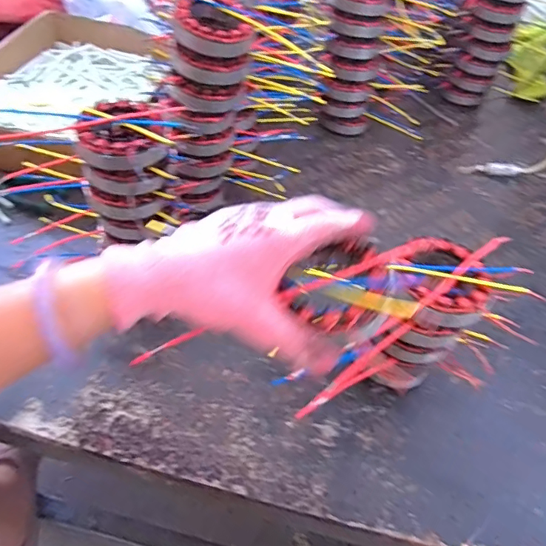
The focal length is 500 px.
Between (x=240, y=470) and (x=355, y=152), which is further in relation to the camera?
(x=355, y=152)

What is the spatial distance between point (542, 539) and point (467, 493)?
0.067 metres

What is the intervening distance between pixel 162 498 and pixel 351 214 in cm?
76.1

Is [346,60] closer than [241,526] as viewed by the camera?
Yes

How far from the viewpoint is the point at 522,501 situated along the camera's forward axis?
0.478m

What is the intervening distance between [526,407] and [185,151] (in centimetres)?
46.1

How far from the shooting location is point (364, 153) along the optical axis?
80.3 centimetres

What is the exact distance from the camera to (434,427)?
518 mm

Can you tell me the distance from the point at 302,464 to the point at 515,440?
220 millimetres

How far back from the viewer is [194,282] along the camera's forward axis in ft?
0.931

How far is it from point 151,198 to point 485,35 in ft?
2.197

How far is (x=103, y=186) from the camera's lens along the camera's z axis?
1.564 feet

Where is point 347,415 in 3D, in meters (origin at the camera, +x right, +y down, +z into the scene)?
(0.073, 0.140, 0.509)

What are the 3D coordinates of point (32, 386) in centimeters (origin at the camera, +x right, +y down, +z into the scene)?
(-23.3, 10.8, 48.4)

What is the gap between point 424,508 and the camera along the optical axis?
1.513ft

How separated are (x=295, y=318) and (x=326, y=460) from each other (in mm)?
219

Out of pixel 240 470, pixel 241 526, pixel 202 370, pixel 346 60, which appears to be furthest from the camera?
pixel 241 526

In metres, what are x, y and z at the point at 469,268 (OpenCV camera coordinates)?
(0.170, -0.005, 0.437)

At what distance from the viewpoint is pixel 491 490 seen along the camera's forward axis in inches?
18.94

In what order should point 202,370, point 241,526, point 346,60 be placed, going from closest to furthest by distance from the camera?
point 202,370
point 346,60
point 241,526

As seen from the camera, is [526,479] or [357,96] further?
[357,96]

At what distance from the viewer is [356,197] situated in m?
0.734

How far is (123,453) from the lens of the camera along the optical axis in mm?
462
